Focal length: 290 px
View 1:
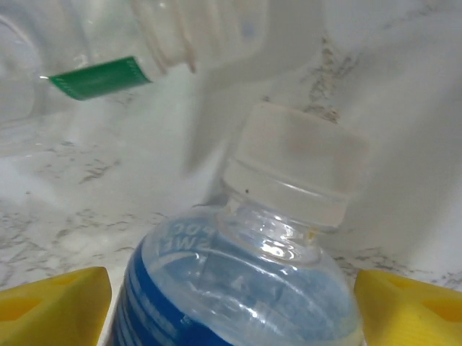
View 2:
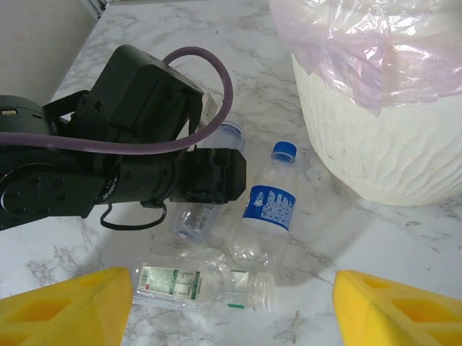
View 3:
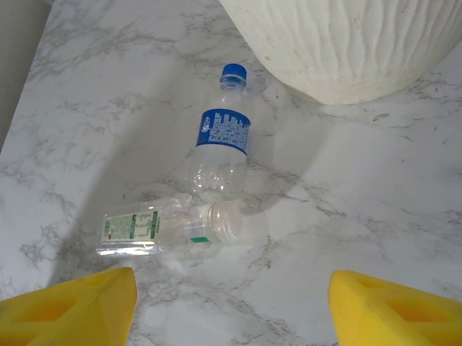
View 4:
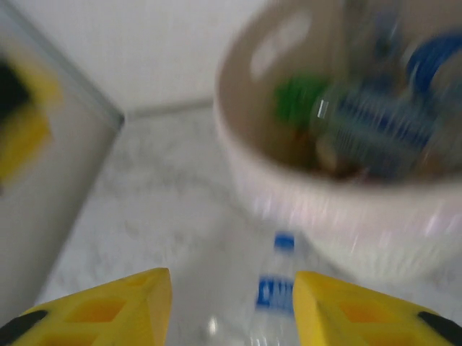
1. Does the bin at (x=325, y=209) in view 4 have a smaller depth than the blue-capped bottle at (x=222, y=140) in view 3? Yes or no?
yes
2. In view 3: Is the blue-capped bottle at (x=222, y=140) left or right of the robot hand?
left
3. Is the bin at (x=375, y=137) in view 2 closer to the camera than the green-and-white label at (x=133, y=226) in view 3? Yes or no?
yes
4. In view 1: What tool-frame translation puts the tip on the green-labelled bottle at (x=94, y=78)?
left: 3.0 cm, up: 6.5 cm and back: 0.6 cm
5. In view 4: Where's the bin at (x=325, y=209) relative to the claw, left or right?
right
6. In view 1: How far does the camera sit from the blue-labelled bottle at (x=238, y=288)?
roughly 8.0 cm
